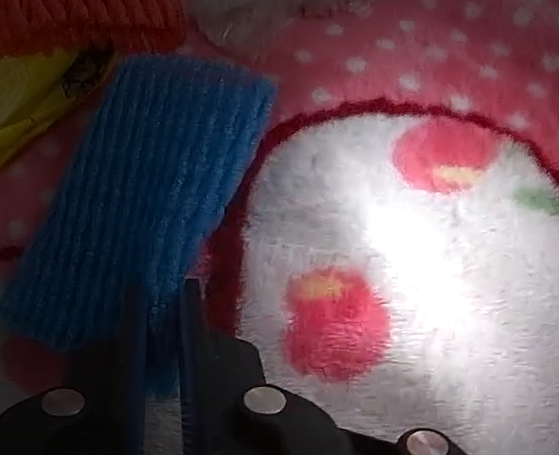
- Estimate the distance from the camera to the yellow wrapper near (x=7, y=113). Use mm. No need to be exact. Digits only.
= 158
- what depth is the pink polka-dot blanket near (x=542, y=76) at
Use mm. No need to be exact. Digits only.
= 165
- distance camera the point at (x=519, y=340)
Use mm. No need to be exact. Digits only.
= 126
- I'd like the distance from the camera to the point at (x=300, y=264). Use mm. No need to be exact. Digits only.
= 145
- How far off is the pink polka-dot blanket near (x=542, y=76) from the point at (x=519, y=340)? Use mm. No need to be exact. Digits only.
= 93
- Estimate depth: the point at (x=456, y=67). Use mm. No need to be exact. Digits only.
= 172
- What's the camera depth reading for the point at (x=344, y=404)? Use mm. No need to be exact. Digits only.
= 125
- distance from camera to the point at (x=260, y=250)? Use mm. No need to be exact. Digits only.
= 148
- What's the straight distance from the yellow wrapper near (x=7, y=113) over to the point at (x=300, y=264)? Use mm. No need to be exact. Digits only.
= 109
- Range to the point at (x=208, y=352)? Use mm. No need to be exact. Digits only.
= 99
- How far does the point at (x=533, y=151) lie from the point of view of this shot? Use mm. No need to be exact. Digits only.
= 153
